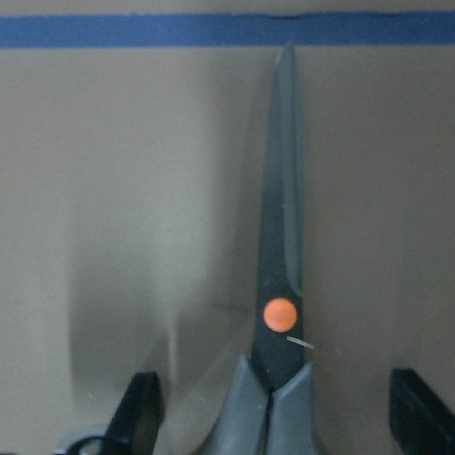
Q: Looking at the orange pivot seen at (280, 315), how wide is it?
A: 1.1 cm.
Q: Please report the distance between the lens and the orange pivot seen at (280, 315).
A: 13.5 cm.
